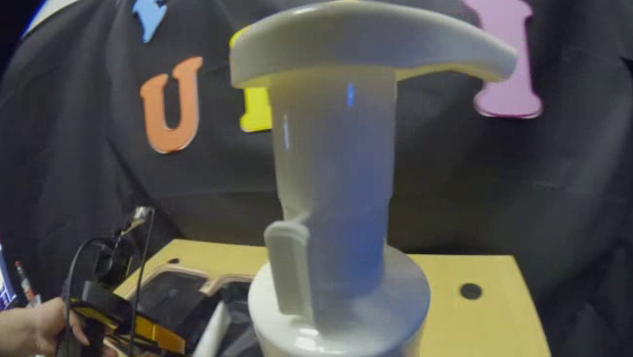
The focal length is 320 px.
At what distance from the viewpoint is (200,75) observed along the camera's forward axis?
34.00 inches

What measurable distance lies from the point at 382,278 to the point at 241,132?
0.846 meters

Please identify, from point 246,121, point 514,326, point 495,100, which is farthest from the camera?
point 246,121

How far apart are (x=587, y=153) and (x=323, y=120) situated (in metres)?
0.838

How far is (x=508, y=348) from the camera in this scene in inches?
16.31

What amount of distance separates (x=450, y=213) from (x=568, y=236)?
0.348 metres

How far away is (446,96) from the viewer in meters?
0.673

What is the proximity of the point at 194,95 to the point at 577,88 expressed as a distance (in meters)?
1.012

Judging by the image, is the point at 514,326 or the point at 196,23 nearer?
the point at 514,326

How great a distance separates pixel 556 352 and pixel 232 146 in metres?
1.355

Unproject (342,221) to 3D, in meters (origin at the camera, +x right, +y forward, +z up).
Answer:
(0.005, 0.060, -0.009)

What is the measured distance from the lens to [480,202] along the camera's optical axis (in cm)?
72.6

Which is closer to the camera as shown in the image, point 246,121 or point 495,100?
point 495,100

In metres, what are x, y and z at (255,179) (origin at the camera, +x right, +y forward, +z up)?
(-0.172, 0.906, 0.002)

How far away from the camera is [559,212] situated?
0.648 m

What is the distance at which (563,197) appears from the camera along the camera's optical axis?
0.634 m

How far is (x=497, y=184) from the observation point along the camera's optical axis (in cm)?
69.4

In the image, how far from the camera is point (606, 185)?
1.881ft

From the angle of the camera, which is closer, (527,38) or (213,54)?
(527,38)

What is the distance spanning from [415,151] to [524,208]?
1.058 feet

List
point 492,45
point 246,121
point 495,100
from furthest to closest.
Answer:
point 246,121, point 495,100, point 492,45

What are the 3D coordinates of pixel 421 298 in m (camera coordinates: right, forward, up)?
(0.026, 0.069, -0.032)

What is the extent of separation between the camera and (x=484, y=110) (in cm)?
65.1
